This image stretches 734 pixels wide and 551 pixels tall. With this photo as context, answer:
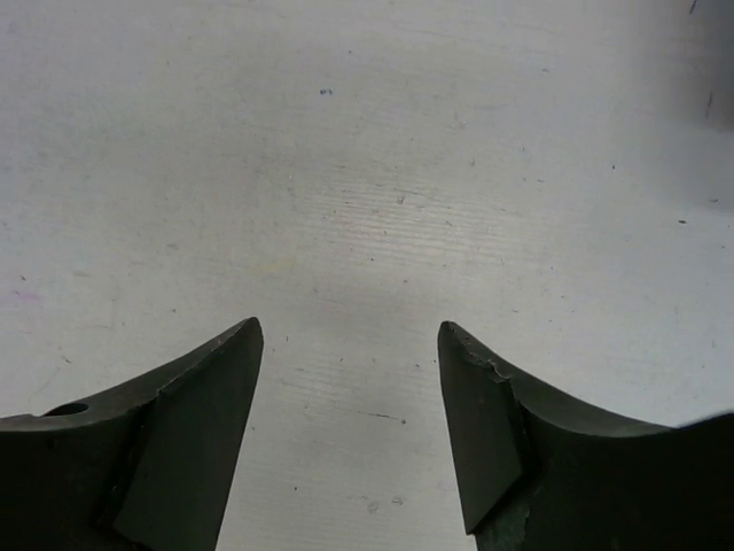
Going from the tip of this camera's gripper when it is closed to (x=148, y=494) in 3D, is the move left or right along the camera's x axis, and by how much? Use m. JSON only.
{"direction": "left", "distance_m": 0.030}

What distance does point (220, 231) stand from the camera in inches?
10.56

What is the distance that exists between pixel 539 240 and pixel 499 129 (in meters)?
0.069

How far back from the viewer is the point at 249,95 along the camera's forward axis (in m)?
0.266

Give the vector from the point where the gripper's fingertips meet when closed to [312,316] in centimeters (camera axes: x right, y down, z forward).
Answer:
(-2.6, 0.4, 11.8)

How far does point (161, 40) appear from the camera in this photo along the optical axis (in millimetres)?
266

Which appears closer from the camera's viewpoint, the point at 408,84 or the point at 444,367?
the point at 444,367

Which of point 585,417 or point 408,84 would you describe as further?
point 408,84

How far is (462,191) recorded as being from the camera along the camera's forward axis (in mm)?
264

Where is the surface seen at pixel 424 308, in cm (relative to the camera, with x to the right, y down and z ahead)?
(3.4, 1.5, 26.6)

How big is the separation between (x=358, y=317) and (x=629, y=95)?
205mm

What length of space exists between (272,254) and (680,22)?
0.273 meters

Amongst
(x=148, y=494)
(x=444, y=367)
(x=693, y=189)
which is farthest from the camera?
(x=693, y=189)

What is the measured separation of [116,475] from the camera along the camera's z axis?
6.4cm

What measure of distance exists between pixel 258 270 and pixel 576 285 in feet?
0.616

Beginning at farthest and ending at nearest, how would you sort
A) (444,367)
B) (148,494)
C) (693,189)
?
(693,189), (444,367), (148,494)

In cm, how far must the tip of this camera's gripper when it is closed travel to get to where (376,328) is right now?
11.8

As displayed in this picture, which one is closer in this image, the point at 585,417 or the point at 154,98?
the point at 585,417

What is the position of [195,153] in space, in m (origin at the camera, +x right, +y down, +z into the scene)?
(-0.103, -0.077, 0.267)

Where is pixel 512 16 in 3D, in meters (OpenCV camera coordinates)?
(0.085, -0.156, 0.260)

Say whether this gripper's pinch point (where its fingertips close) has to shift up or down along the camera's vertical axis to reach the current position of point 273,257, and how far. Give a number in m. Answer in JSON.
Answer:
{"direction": "up", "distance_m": 0.031}

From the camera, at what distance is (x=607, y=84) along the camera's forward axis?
260 millimetres

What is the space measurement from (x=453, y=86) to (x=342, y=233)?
10.8cm

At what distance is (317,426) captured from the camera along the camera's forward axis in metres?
0.269

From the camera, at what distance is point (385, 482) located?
10.57 inches

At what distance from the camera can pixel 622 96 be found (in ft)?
0.852

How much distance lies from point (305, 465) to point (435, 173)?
0.190 m
